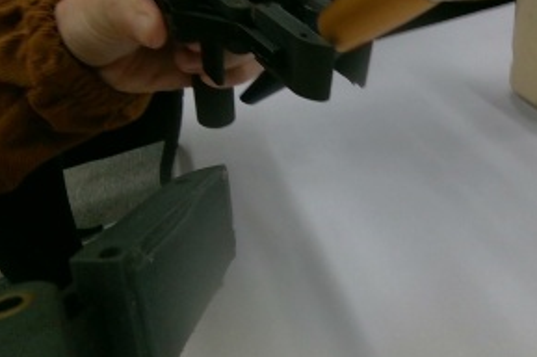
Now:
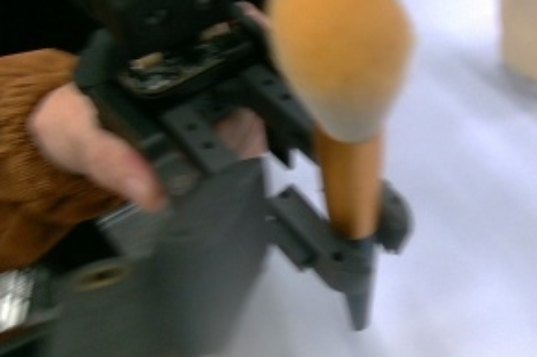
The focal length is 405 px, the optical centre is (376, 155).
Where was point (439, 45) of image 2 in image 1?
[449, 74]
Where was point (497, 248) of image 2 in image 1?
[508, 248]
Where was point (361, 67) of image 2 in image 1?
moved
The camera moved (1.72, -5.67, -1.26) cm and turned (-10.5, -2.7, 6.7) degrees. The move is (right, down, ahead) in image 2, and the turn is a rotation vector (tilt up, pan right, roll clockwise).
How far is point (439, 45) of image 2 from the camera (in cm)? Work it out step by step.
In image 1: (449, 74)
Lens distortion: small
Without the rotation = (449, 74) rotated by (10.5, 2.7, -6.7) degrees = (459, -18)
Parallax in y = -18 - 45 = -63 px
Pixels from centre = -18 - 155 = -173 px
Depth = (focal length * move down - pixels from centre * move ahead) / parallax = (405 * (-5.67) - (-173) * (-1.26)) / (-63) = (-2296.35 - 217.98) / (-63) = -2514.33 / (-63) = 39.9 cm
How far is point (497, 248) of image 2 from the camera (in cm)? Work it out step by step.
In image 1: (508, 248)
Lens distortion: small
Without the rotation = (508, 248) rotated by (10.5, 2.7, -6.7) degrees = (532, 156)
Parallax in y = 156 - 248 = -92 px
Pixels from centre = 156 - 155 = 1 px
Depth = (focal length * move down - pixels from centre * move ahead) / parallax = (405 * (-5.67) - 1 * (-1.26)) / (-92) = (-2296.35 - (-1.26)) / (-92) = -2295.09 / (-92) = 24.9 cm
